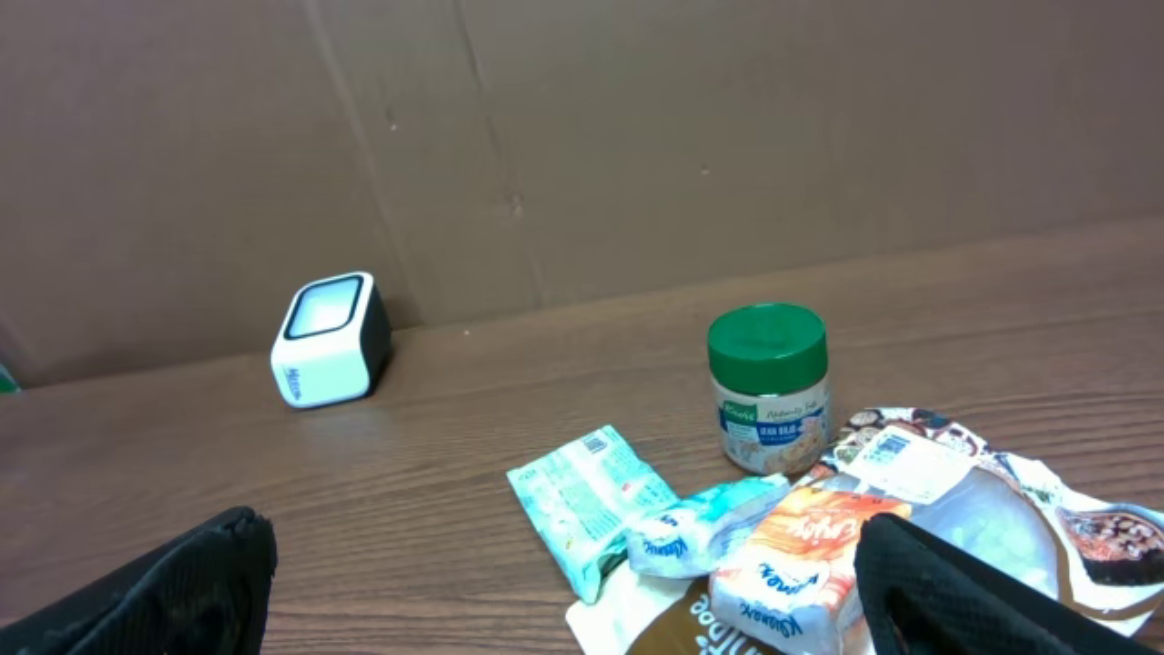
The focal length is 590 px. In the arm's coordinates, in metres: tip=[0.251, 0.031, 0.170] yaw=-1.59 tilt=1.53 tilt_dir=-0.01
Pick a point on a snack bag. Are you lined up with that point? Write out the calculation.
Snack bag: at (786, 599)
Where the gripper would land if it went straight down: below the picture
Offset right in the picture ~ 0.048 m
Offset up in the picture ~ 0.072 m
Picture right, in the arm's axes = (cos(yaw), sin(yaw)) = (cos(-1.59), sin(-1.59)) = (-0.019, -1.000)
Picture up, in the arm's axes = (-sin(yaw), cos(yaw)) = (1.000, -0.019)
Move = offset right * picture right + offset up * picture up = 0.048 * (-0.019, -1.000) + 0.072 * (1.000, -0.019) = (0.071, -0.049) m
Target = tip + move = (0.251, 0.031) + (0.071, -0.049) = (0.322, -0.018) m
Length of the move = sqrt(0.071**2 + (-0.049)**2) = 0.086 m
Lined up (within 0.02 m)? 0.086 >= 0.02, so no
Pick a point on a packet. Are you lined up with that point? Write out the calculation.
Packet: at (588, 488)
Where the gripper would land if it went straight down: below the picture
Offset right in the picture ~ -0.032 m
Offset up in the picture ~ 0.197 m
Picture right, in the arm's axes = (cos(yaw), sin(yaw)) = (cos(-1.59), sin(-1.59)) = (-0.019, -1.000)
Picture up, in the arm's axes = (-sin(yaw), cos(yaw)) = (1.000, -0.019)
Move = offset right * picture right + offset up * picture up = -0.032 * (-0.019, -1.000) + 0.197 * (1.000, -0.019) = (0.198, 0.028) m
Target = tip + move = (0.251, 0.031) + (0.198, 0.028) = (0.449, 0.059) m
Length of the move = sqrt(0.198**2 + 0.028**2) = 0.200 m
Lined up (within 0.02 m)? 0.200 >= 0.02, so no
